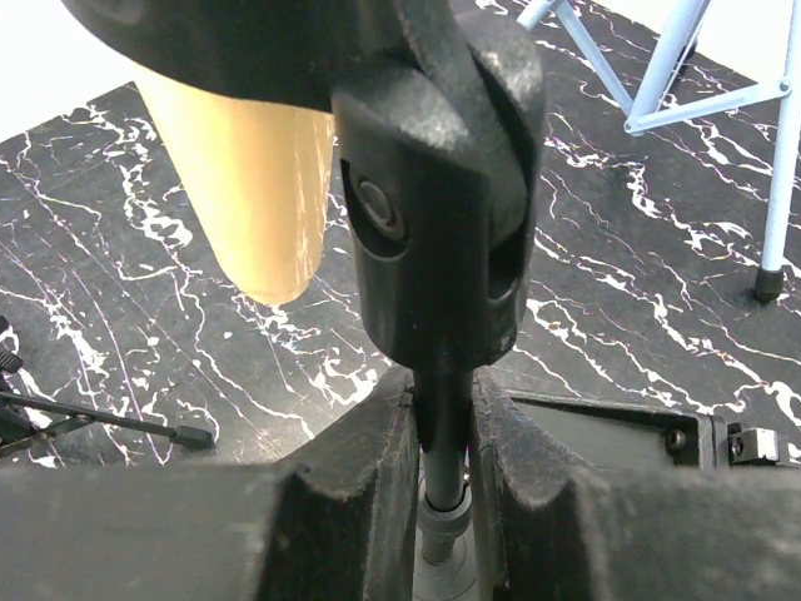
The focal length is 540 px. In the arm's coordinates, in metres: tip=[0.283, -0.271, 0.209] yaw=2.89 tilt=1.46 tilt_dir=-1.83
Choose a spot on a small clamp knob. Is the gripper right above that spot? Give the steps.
Small clamp knob: pixel (0, 359)
Spot straight below the gripper: (444, 369)
Offset right in the picture ≈ -0.214 m
Offset up in the picture ≈ 0.057 m
Picture right, in the arm's axes = (cos(yaw), sin(yaw)) = (cos(2.89), sin(2.89)) = (-0.969, 0.249)
Picture up, in the arm's axes = (-sin(yaw), cos(yaw)) = (-0.249, -0.969)
Move = offset right · picture right + offset up · picture up = -0.214 · (-0.969, 0.249) + 0.057 · (-0.249, -0.969) = (0.193, -0.109) m
Target = tip + move = (0.283, -0.271) + (0.193, -0.109) = (0.476, -0.380) m
Distance to move = √(0.193² + (-0.109)²) = 0.222 m
Lined up (within 0.02 m)? 0.222 ≥ 0.02, so no
